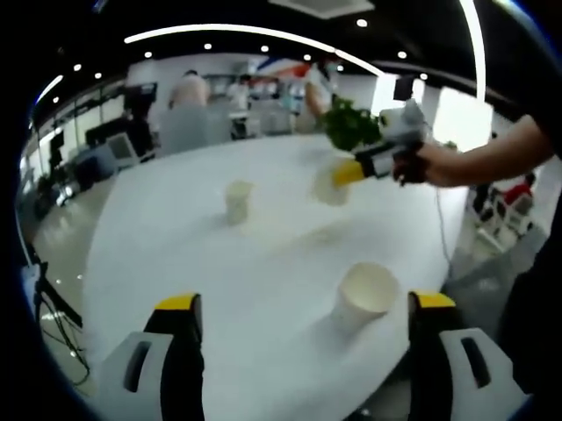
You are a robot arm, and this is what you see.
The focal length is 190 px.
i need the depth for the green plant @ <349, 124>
The depth is 68.1 cm.
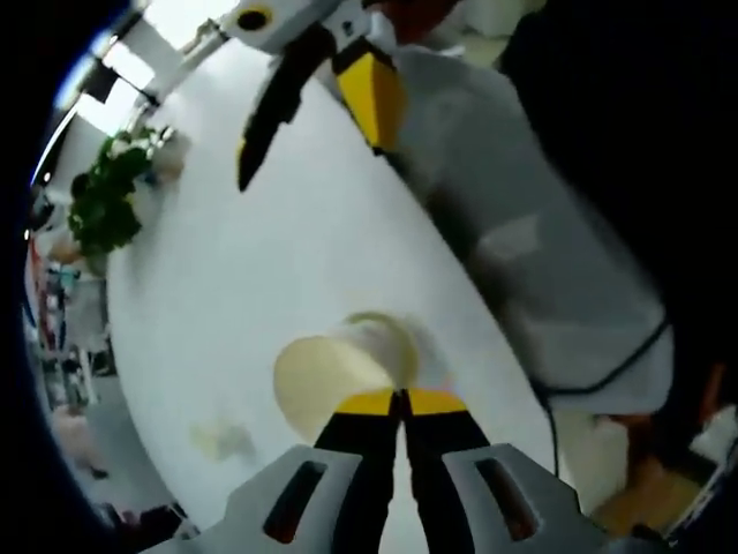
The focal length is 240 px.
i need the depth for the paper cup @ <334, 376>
The depth is 10.5 cm.
